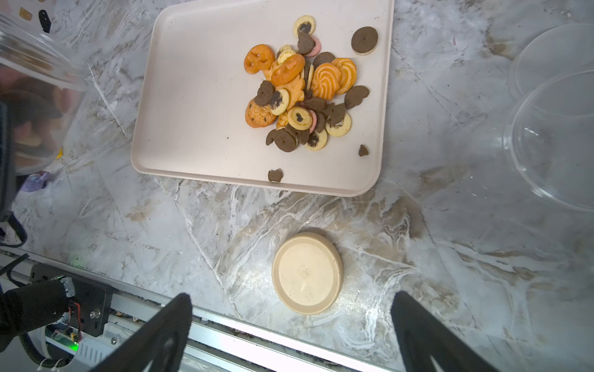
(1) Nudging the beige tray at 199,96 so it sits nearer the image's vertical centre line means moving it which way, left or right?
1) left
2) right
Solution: 2
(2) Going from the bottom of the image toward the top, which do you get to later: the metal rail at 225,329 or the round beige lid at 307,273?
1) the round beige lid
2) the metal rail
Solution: 1
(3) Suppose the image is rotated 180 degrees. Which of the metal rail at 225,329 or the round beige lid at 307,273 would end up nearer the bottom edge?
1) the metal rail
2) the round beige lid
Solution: 2
